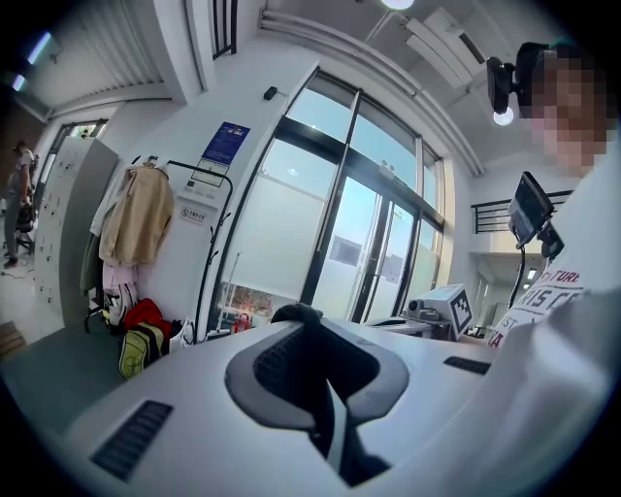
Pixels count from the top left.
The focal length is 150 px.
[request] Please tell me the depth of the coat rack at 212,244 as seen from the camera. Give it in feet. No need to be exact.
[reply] 3 feet.
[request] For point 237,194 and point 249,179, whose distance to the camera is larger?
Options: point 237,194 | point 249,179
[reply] point 249,179
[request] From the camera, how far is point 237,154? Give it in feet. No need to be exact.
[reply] 4 feet.
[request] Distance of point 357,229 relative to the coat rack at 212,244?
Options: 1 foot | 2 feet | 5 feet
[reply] 5 feet
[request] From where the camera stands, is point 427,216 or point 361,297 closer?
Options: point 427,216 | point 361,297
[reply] point 361,297
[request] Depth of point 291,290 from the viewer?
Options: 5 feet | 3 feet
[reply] 5 feet
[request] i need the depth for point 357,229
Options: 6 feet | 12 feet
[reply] 6 feet
